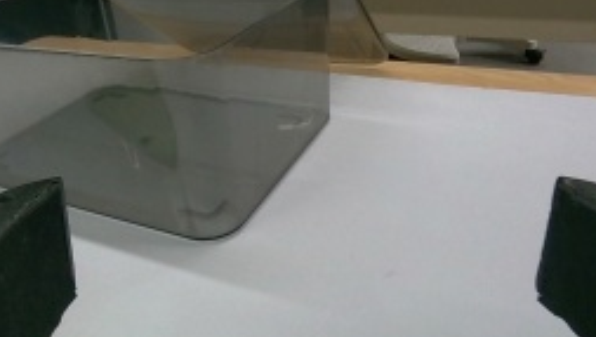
### What is the depth value of the spot at (469, 17)? In centimeters, please. Tell me briefly.
137.5 centimeters.

### What is the depth value of the spot at (514, 123)? In centimeters, please. Tell me briefly.
34.8 centimeters.

### What is the depth value of the spot at (69, 142)? In centimeters, please. Tell me briefly.
26.0 centimeters.

### What is the depth value of the spot at (203, 119)? In centimeters, please. Tell me briefly.
22.5 centimeters.

### What is the depth value of the spot at (368, 232)? In centimeters, please. Tell me briefly.
25.8 centimeters.

### What is the depth value of the spot at (550, 109)? In centimeters, please. Tell me briefly.
36.2 centimeters.

### Any idea how far the spot at (469, 17) is from the spot at (550, 109)? In centimeters, please. Answer in a sentence.
I'd say 110.9 centimeters.

### How far into the scene is the spot at (512, 234), counting from the camera? In centimeters, please. Answer in a sentence.
It's roughly 25.1 centimeters from the lens.

